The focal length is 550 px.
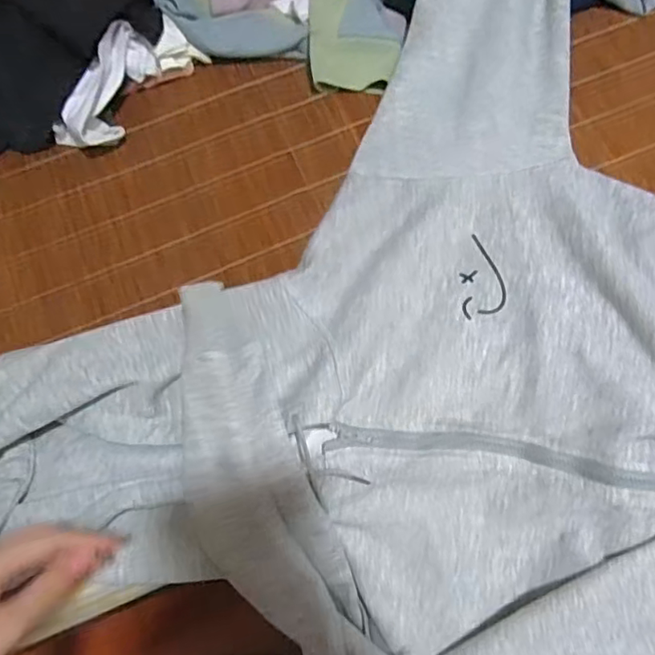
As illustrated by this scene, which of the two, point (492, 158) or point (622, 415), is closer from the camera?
point (622, 415)

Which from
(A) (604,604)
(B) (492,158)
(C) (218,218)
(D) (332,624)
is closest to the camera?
(A) (604,604)

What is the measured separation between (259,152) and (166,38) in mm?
149

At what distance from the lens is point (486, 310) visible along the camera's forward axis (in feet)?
1.50

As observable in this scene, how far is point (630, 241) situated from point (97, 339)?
442 mm

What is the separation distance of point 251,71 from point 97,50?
14.5 centimetres

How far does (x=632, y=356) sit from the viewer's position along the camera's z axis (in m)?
0.41

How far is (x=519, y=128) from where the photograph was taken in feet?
1.66

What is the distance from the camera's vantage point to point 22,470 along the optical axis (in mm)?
466

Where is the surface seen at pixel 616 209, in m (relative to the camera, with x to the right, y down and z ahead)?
(0.253, -0.100, 0.460)

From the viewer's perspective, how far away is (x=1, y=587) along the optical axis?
0.984 ft

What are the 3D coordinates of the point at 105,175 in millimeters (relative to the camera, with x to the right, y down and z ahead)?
(-212, -145, 597)

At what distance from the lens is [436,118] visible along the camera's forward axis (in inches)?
21.03

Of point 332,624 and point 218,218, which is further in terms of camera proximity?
point 218,218

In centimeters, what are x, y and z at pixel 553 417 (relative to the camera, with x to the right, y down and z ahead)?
(18.9, 7.6, 42.8)

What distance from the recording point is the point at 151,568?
42.8cm

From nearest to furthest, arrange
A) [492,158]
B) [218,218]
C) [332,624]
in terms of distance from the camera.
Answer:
[332,624]
[492,158]
[218,218]

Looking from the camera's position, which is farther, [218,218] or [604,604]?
[218,218]

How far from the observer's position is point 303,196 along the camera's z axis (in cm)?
55.2

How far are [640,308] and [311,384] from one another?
266 mm

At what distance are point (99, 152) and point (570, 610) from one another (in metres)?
0.61

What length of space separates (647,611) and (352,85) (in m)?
0.56

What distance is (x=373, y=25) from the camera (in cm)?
59.3
